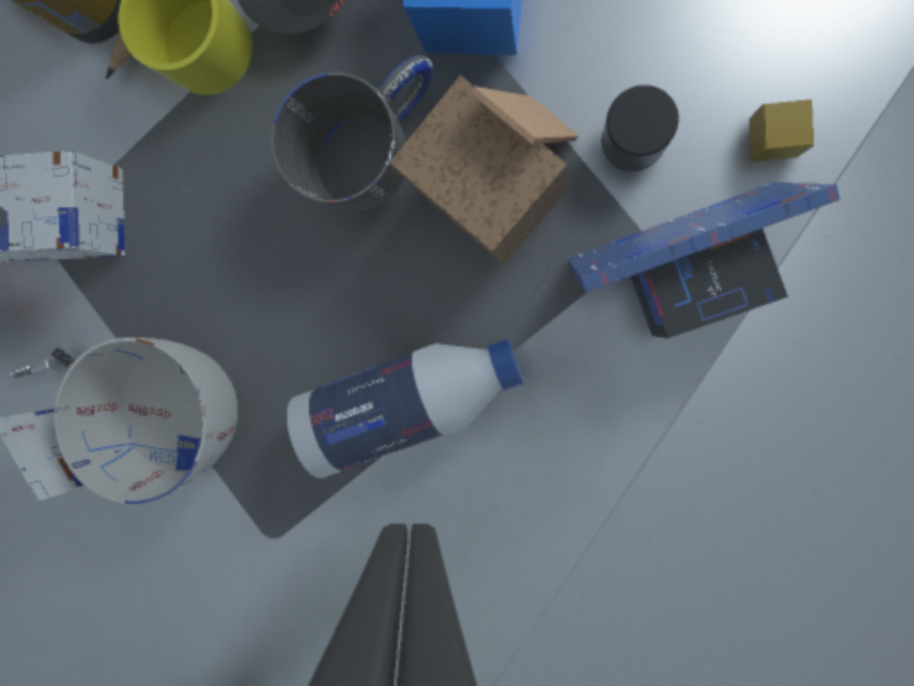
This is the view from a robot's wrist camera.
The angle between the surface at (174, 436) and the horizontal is 0 degrees.
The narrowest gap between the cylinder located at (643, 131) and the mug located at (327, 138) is 109 mm.
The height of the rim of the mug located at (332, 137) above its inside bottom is 56 mm.
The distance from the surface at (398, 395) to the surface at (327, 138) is 185 mm.
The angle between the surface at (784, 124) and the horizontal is 0 degrees.
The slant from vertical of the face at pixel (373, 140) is 90 degrees.
